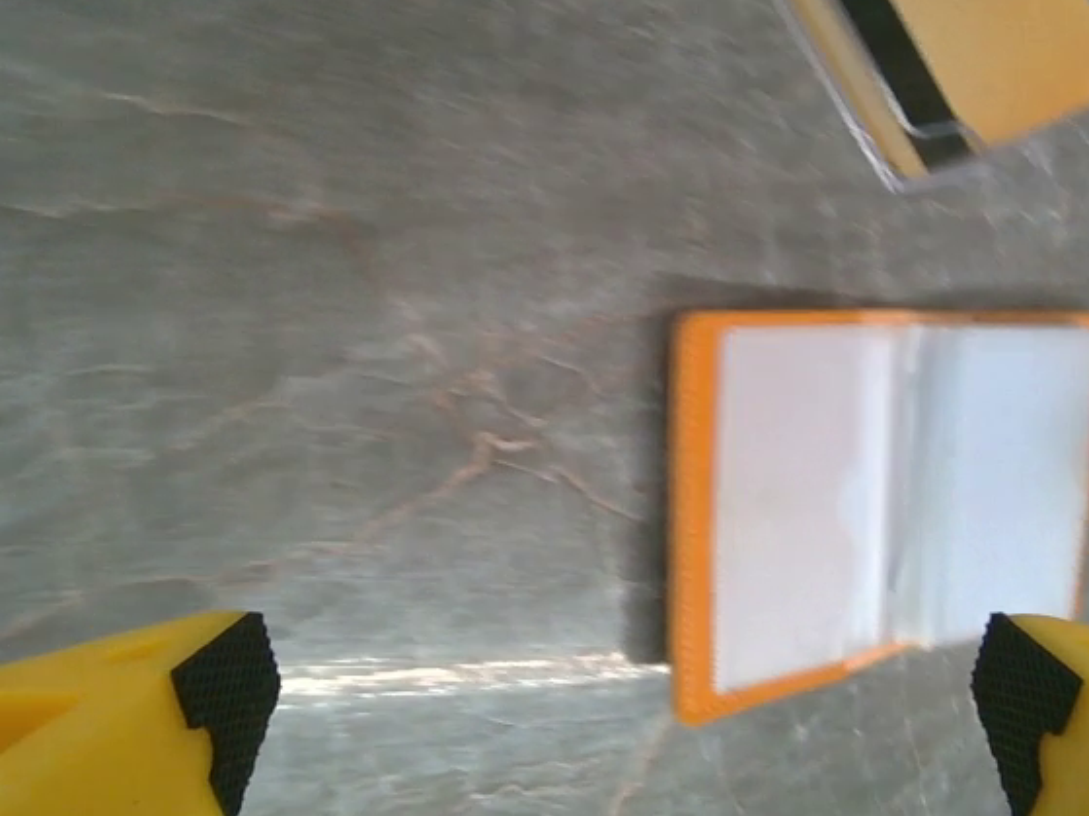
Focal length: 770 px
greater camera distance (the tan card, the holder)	The holder.
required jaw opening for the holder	98 mm.
